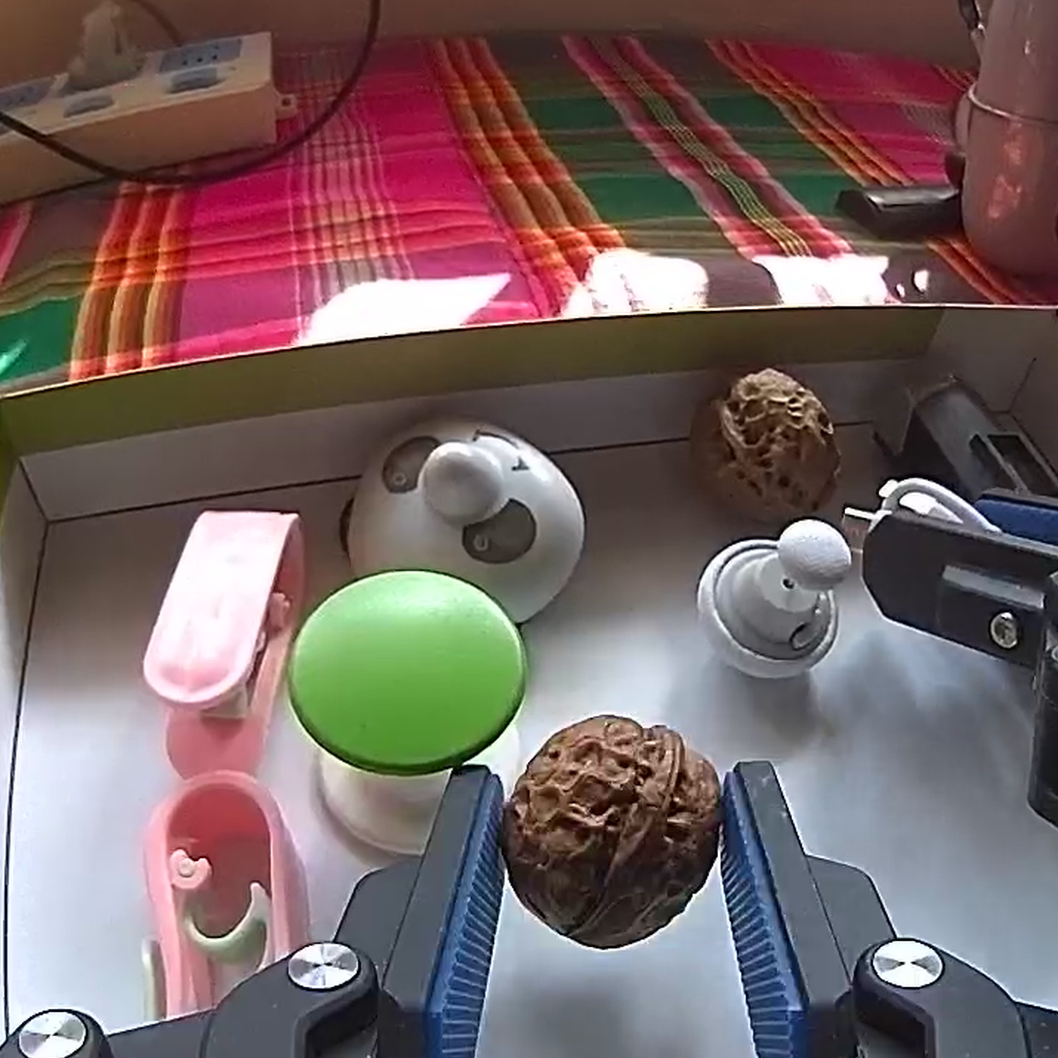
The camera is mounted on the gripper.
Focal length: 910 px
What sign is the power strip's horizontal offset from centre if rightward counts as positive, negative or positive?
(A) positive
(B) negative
B
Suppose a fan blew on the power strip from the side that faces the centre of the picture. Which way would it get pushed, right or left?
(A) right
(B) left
B
